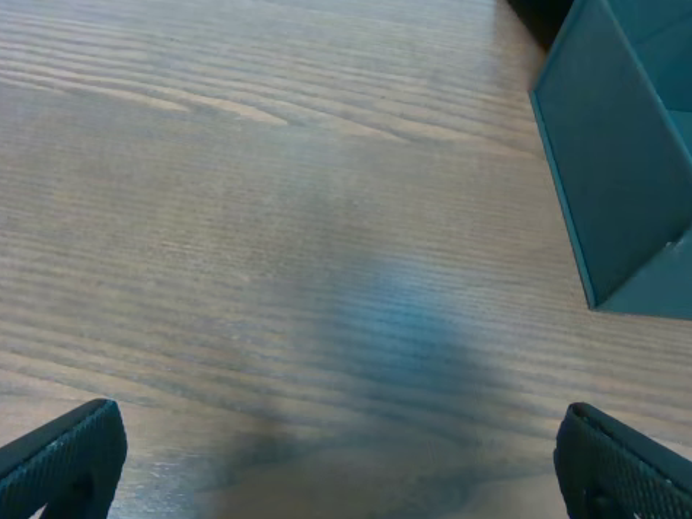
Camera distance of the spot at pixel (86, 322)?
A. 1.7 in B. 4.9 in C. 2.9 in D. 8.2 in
D.
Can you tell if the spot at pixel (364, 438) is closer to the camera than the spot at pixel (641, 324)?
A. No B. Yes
B.
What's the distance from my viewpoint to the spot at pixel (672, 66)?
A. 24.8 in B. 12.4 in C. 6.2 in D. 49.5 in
B.
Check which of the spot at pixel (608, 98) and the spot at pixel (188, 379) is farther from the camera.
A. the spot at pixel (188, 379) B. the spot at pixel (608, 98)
B.
